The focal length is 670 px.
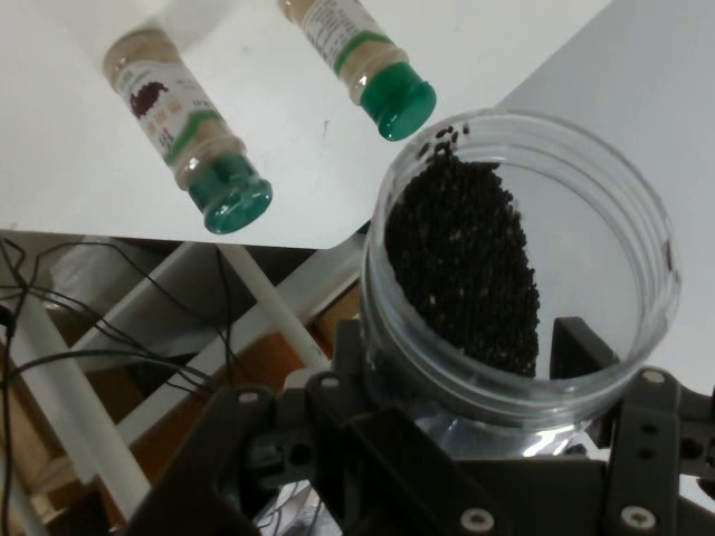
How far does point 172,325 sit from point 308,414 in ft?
4.404

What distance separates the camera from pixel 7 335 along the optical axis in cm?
65.8

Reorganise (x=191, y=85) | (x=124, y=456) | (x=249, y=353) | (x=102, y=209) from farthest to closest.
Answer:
(x=249, y=353) > (x=124, y=456) > (x=102, y=209) > (x=191, y=85)

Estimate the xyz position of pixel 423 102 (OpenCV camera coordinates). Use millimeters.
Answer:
(34, -85, 349)

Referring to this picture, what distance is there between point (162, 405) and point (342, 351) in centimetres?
125.3

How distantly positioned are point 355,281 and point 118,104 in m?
1.018

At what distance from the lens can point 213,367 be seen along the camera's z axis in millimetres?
1326

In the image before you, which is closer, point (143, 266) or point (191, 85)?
point (191, 85)

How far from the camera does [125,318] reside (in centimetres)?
135.6

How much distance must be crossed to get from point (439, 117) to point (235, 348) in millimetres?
771

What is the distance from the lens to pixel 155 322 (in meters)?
1.399

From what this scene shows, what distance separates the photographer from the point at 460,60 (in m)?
0.595

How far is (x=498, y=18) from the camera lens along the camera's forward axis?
57.2cm

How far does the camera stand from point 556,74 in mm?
956

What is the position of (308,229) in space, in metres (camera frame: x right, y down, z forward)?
(-0.052, -0.039, 0.707)

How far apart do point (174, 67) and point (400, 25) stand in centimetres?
20.5

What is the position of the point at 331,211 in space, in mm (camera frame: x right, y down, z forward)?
(-29, -58, 704)

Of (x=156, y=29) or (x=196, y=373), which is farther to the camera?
(x=196, y=373)

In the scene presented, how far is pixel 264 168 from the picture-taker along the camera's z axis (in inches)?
20.97

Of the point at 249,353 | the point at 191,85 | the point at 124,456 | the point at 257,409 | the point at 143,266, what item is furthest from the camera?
the point at 143,266

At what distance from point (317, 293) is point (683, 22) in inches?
28.86

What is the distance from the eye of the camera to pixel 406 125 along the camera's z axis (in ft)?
1.169
